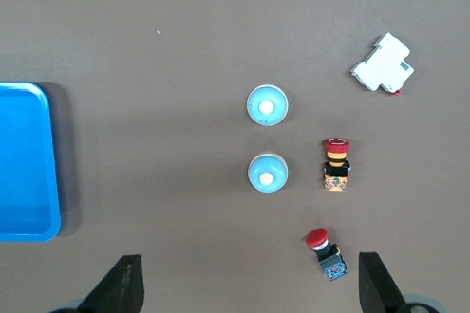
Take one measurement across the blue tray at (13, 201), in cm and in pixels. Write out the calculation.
Physical size ≈ 26.1 cm
Opposite edges: (14, 82), (14, 240)
Size in the image = 240 − 82 = 158 px
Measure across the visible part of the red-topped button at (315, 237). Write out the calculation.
Physical size ≈ 3.8 cm
Opposite edges: (306, 243), (327, 232)
Size in the image = √((327 − 306)² + (243 − 232)²) = 24 px
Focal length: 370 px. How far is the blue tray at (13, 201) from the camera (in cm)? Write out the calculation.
Depth = focal length × physical size ÷ size in the image = 370 × 26.1 ÷ 158 = 61.1 cm
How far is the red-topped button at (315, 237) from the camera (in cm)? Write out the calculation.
Depth = focal length × physical size ÷ size in the image = 370 × 3.8 ÷ 24 = 58.6 cm
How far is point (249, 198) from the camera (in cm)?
60.6
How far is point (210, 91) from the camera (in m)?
0.582
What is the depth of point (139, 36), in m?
0.574
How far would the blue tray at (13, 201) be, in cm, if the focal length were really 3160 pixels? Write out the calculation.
Depth = focal length × physical size ÷ size in the image = 3160 × 26.1 ÷ 158 = 522.0 cm
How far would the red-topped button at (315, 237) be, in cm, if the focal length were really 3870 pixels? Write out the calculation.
Depth = focal length × physical size ÷ size in the image = 3870 × 3.8 ÷ 24 = 612.8 cm
